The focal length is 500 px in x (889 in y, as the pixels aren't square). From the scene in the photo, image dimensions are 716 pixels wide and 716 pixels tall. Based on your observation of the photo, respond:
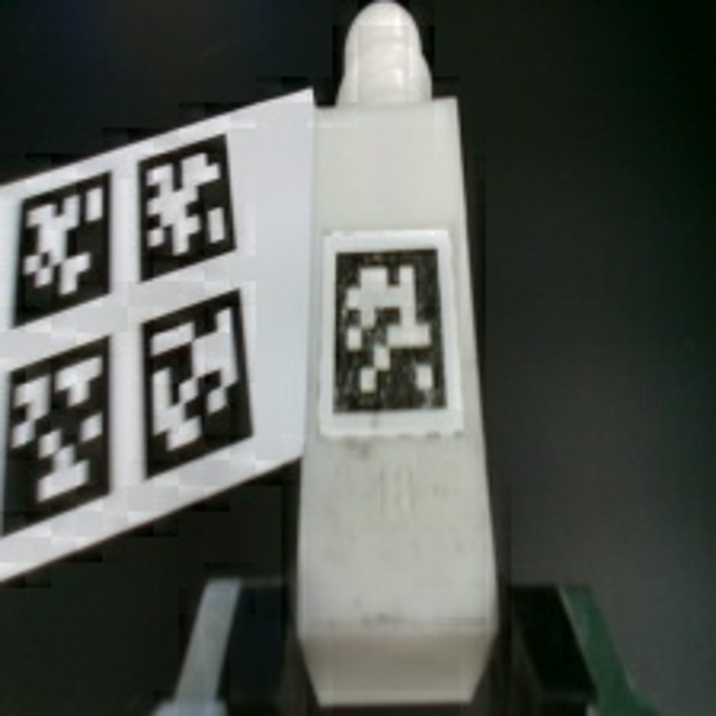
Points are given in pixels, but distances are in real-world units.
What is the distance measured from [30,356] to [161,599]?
10.1 cm

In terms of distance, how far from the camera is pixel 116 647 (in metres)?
0.20

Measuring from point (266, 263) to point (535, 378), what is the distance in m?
0.13

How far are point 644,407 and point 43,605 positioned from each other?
0.850 feet

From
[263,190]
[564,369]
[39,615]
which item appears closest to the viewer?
[39,615]

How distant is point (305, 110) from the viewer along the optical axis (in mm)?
286

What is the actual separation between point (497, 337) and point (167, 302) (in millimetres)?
160

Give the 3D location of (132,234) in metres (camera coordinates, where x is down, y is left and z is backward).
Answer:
(-0.034, 0.119, -0.262)

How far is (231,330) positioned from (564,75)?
20.4 centimetres

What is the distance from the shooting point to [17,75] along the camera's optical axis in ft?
0.99

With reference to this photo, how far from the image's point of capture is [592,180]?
26.7cm

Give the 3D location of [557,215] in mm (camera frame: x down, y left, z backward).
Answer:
(-40, -100, -260)

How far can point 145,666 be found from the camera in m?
0.20

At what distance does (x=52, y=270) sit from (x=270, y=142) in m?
0.12

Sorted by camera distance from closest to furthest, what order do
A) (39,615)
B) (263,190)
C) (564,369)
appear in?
(39,615) < (564,369) < (263,190)

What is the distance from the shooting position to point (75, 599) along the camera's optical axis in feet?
0.67

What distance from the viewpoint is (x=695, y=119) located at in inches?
11.03

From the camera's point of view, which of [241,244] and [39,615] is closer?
[39,615]

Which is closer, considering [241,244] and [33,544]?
[33,544]

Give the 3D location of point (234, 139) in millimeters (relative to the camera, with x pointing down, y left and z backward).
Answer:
(-67, 71, -280)

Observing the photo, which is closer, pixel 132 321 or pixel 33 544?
pixel 33 544

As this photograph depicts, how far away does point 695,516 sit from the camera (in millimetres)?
210

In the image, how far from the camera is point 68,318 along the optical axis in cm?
24.6
